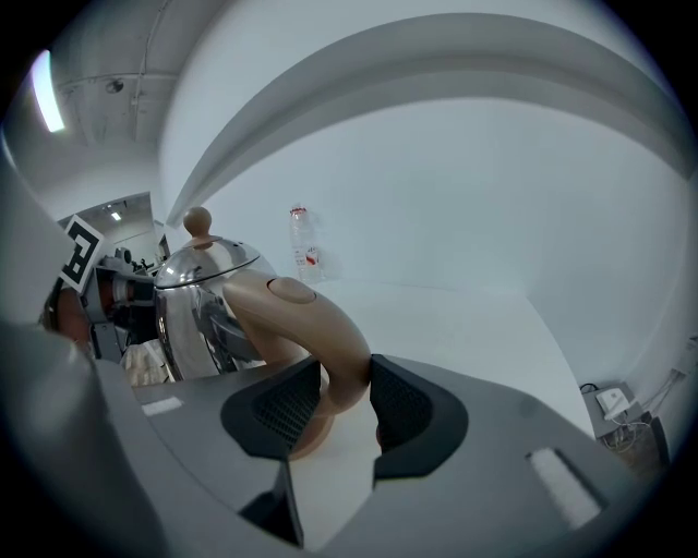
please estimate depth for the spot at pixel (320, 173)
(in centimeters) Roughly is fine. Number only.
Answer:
51
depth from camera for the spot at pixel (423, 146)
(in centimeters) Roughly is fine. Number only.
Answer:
34
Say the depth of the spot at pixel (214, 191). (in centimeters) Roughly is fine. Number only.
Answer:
90
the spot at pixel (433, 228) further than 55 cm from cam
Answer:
Nope
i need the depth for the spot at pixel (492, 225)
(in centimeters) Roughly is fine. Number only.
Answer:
34
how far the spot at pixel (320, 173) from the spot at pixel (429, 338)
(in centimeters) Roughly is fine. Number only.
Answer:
59
